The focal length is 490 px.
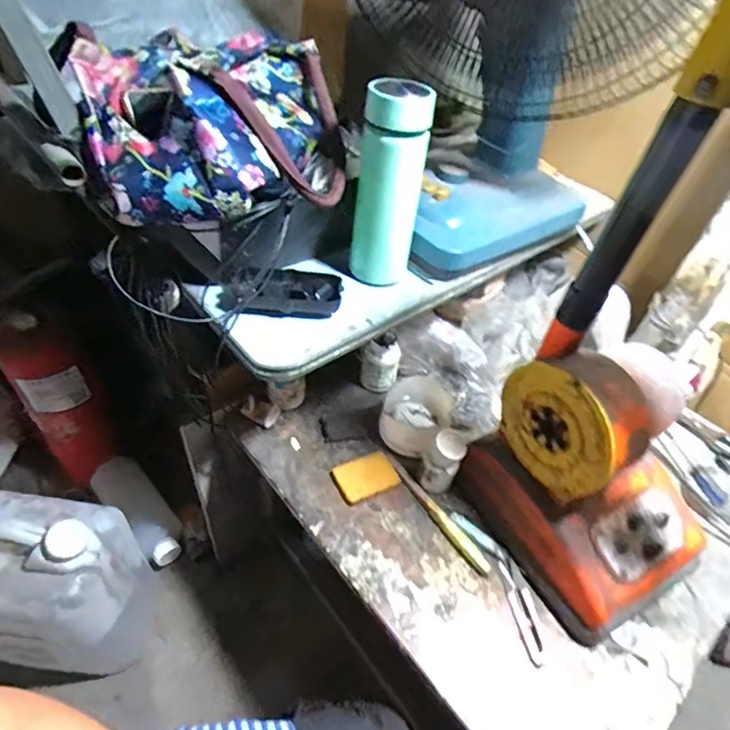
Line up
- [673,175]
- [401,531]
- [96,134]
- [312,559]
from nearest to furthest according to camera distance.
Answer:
[673,175], [96,134], [401,531], [312,559]

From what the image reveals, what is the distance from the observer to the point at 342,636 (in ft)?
2.533

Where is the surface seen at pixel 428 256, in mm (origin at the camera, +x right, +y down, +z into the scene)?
(74, -126, 561)

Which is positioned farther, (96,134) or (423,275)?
(423,275)

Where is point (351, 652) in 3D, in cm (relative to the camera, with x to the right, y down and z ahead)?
(-2.2, 45.0, 75.9)

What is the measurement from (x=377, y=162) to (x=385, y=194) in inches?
1.36

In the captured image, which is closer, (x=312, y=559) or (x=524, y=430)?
(x=524, y=430)

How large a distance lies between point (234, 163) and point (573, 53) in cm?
34.2

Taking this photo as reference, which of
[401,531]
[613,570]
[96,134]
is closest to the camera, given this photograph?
[96,134]

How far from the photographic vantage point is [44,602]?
1.858 ft

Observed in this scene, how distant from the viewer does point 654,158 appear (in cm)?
33.9

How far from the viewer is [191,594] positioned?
2.784 ft

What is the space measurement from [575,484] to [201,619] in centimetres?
68.9

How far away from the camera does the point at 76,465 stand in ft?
2.968

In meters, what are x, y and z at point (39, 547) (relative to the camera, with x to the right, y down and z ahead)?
(-0.386, 0.217, 0.576)

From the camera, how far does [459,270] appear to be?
1.875 ft

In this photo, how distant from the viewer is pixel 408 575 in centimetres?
52.5

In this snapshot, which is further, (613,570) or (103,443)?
(103,443)

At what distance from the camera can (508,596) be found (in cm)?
51.8

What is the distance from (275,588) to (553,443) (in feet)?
1.869

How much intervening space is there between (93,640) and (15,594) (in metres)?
0.119

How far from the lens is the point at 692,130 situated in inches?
12.69

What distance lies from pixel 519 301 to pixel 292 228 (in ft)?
1.252
